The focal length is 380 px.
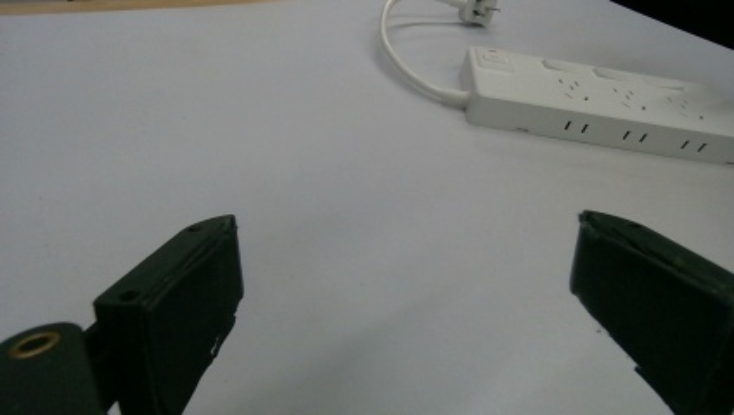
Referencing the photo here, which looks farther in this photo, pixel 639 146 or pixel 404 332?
pixel 639 146

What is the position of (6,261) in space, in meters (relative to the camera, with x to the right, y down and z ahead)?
(-0.153, 0.023, 0.159)

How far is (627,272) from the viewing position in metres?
0.074

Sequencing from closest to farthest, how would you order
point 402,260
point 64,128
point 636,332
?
1. point 636,332
2. point 402,260
3. point 64,128

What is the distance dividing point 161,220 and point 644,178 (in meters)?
0.300

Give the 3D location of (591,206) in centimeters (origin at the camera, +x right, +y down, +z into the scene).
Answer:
(13.6, -0.1, 22.7)

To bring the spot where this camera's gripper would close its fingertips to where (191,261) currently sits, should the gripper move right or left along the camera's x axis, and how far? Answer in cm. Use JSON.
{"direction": "left", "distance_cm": 4.3}

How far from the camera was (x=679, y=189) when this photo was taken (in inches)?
9.89

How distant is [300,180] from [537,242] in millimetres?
135

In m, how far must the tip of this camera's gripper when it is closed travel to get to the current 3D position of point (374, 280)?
0.065

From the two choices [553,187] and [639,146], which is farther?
[639,146]

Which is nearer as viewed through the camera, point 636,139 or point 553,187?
point 553,187

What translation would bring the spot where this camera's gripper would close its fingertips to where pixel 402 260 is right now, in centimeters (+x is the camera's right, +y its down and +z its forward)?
(0.8, 1.8, 7.0)

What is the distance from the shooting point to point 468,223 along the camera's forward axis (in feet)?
0.673

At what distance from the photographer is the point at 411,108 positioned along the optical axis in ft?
0.930

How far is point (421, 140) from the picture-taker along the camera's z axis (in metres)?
0.255

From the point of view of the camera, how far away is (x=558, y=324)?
168 mm

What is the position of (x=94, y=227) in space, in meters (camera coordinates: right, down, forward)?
(-0.129, 0.009, 0.176)

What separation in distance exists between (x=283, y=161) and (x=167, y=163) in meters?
0.064

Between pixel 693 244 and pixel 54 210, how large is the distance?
34.1 centimetres

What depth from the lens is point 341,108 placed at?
10.73 inches

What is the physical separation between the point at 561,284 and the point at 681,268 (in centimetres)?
12.9

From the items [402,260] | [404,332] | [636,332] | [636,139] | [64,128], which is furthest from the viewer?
[636,139]

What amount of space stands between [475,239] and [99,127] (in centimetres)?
23.2

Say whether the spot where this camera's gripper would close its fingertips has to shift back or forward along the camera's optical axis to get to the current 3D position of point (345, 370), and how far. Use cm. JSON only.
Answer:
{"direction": "forward", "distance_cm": 2.9}

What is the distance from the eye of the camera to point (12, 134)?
0.215m

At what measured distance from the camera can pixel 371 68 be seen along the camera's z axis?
1.061 feet
